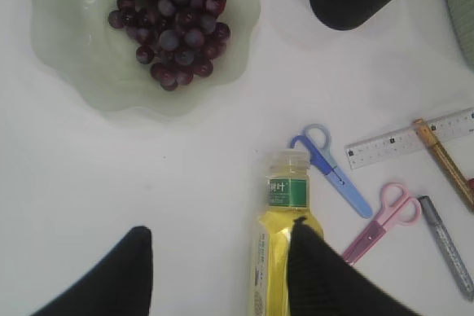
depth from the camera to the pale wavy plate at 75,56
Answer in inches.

15.7

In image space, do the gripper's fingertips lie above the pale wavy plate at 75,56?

no

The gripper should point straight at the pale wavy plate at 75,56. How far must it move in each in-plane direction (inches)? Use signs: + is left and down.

(+5.6, -0.6)

